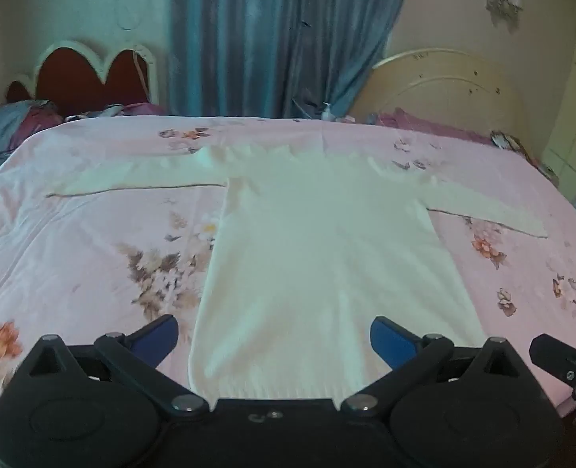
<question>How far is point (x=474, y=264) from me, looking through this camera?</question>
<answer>359 millimetres</answer>
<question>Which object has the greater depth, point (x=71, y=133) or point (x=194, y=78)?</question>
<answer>point (x=194, y=78)</answer>
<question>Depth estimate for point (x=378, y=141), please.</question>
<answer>631 millimetres</answer>
